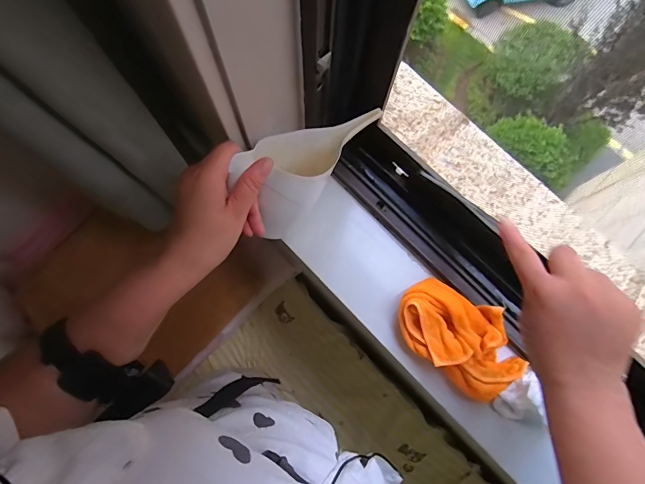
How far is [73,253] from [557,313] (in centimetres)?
83.8

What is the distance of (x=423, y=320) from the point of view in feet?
1.499

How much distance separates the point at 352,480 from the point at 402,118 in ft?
1.606

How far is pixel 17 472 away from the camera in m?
0.172

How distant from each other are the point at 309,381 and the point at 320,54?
711 millimetres

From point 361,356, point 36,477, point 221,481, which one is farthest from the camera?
point 361,356

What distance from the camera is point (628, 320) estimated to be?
31.9cm

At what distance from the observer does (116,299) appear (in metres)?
0.320

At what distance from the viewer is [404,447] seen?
2.737 ft

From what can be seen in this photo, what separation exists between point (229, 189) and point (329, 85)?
6.60 inches

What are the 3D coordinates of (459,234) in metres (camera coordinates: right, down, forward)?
(0.175, -0.010, 0.502)

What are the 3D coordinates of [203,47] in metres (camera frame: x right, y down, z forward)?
(-0.087, -0.142, 0.277)

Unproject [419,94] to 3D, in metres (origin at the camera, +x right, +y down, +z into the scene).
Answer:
(0.154, -0.236, 0.623)

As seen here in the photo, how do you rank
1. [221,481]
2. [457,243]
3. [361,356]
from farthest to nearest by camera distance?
[361,356] > [457,243] > [221,481]

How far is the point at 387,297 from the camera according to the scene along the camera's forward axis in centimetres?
51.1

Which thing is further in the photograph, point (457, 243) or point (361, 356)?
point (361, 356)

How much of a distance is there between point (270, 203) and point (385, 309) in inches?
8.34

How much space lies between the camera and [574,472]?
0.979 feet

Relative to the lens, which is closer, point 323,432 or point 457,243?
point 323,432

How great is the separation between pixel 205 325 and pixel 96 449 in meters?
0.593

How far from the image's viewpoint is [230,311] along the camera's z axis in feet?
2.617

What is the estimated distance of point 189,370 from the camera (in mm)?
816

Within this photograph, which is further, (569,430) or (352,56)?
(352,56)
